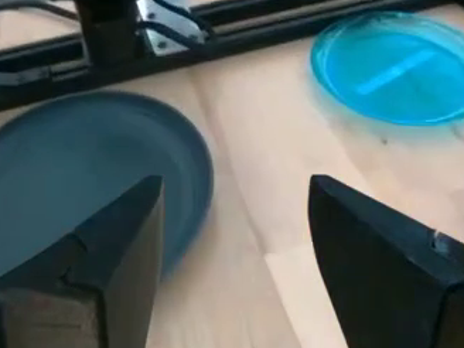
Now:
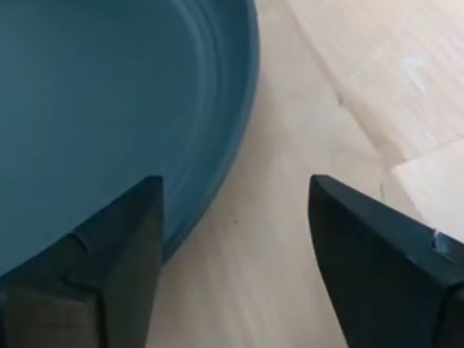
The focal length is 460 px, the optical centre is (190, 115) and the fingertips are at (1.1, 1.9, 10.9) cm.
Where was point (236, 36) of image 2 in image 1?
[204, 185]
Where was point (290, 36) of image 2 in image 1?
[231, 188]
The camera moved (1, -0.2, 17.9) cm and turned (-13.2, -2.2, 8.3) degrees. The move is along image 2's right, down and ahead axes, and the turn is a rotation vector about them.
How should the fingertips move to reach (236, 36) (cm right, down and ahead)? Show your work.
Same point in image 1: (204, 185)
Lens distortion: small
With the camera's turn undone = (204, 185) rotated by (13.2, 2.2, -8.3) degrees = (224, 75)
Disparity in y = 75 - 36 = 39 px
Pixels from centre = 75 - 115 = -40 px
Depth = (focal length × move down - pixels from centre × move ahead) / disparity = (460 × (-0.2) - (-40) × 17.9) / 39 = (-92 - (-716)) / 39 = 624 / 39 = 16.0 cm
Right of the camera = (x - centre x) × depth / focal length = (236 - 190) × 16.0 / 460 = 1.6 cm
Down from the camera = (y - centre y) × depth / focal length = (36 - 115) × 16.0 / 460 = -2.7 cm
From the fingertips = (right, down, depth) - fingertips = (1.6, -2.7, 16.0) - (1.1, 1.9, 10.9) = (0.5, -4.6, 5.1) cm
Between the fingers? no
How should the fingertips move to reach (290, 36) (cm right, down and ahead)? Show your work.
Same point in image 1: (231, 188)
Lens distortion: small
With the camera's turn undone = (231, 188) rotated by (13.2, 2.2, -8.3) degrees = (251, 74)
Disparity in x = 251 - 290 = -39 px
Pixels from centre = 251 - 190 = 61 px
Depth = (focal length × move right - pixels from centre × move ahead) / disparity = (460 × 1 - 61 × 17.9) / (-39) = (460 - 1091.9) / (-39) = -631.9 / (-39) = 16.2 cm
Right of the camera = (x - centre x) × depth / focal length = (290 - 190) × 16.2 / 460 = 3.5 cm
Down from the camera = (y - centre y) × depth / focal length = (36 - 115) × 16.2 / 460 = -2.8 cm
From the fingertips = (right, down, depth) - fingertips = (3.5, -2.8, 16.2) - (1.1, 1.9, 10.9) = (2.4, -4.7, 5.3) cm
Between the fingers? no
